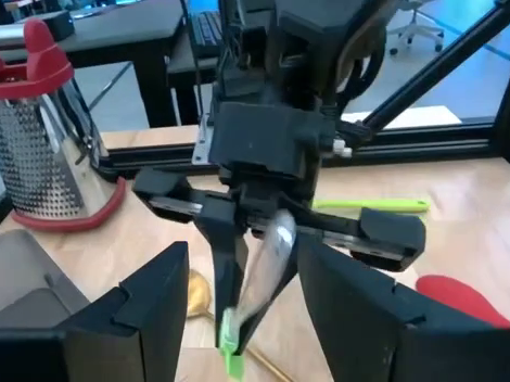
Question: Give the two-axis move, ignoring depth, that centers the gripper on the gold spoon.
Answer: Left 20 mm, then down 152 mm.

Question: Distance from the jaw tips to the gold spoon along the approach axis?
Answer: 199 mm.

